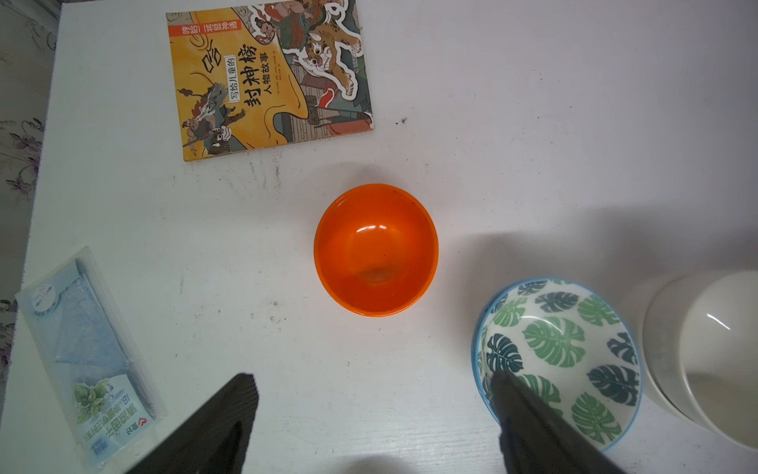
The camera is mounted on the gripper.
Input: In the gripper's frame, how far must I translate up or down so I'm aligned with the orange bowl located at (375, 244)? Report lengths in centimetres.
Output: 4.9 centimetres down
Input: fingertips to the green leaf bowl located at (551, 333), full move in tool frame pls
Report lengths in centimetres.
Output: 16.6 centimetres to the right, 10.2 centimetres down and 12.1 centimetres forward
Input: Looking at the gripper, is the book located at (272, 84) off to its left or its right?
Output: left
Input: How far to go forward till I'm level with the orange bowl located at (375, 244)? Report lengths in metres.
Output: 0.186 metres
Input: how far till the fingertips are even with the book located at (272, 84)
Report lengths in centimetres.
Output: 30.2 centimetres
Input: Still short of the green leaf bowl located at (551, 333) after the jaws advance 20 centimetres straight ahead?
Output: no
